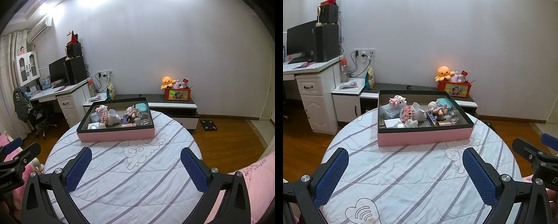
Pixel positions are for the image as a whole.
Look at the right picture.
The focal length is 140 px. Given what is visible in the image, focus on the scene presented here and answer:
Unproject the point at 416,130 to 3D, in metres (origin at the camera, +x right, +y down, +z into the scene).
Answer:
(-0.010, 0.046, 0.345)

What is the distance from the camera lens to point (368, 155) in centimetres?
31.0

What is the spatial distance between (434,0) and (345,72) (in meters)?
1.22

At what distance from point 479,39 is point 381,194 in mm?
1649

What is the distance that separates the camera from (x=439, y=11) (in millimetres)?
1146

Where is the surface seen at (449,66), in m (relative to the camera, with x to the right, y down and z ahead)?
(0.336, -0.499, 1.478)

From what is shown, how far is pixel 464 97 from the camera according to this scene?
144.4 centimetres

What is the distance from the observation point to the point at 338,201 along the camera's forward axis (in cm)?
19.0

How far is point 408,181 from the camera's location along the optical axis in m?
0.27

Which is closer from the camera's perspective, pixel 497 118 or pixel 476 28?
pixel 476 28

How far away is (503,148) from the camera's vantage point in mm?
388

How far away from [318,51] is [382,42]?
2.185 ft

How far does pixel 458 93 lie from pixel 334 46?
4.524 feet

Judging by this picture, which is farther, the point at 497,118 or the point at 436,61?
the point at 497,118

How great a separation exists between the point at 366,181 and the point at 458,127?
275mm

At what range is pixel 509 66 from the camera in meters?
1.50

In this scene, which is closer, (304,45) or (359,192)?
(359,192)

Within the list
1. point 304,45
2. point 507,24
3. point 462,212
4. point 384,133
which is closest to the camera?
point 462,212

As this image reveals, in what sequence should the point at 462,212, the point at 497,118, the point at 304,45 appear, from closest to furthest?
the point at 462,212
the point at 304,45
the point at 497,118

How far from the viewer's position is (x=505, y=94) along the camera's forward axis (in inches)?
67.35

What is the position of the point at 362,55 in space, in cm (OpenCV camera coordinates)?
(-61.1, -60.7, 130.7)

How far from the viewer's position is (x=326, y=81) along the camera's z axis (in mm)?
996

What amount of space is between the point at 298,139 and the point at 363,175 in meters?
1.40
